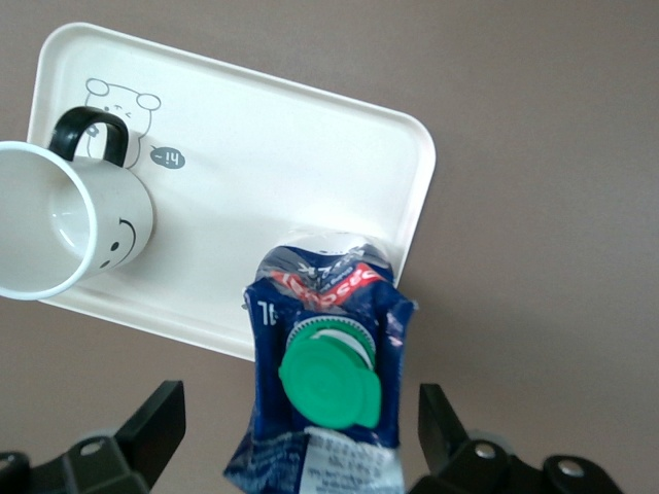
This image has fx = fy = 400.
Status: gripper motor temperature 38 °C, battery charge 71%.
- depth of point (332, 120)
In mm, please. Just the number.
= 307
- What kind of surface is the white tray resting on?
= A plain, smooth greyish-brown surface.
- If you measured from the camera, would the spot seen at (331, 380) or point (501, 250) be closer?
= spot seen at (331, 380)
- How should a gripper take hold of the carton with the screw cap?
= Gently by its sides, without crushing it.
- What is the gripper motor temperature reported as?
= The gripper motor temperature is reported as 38 °C.
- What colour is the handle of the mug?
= The mug's handle is black.
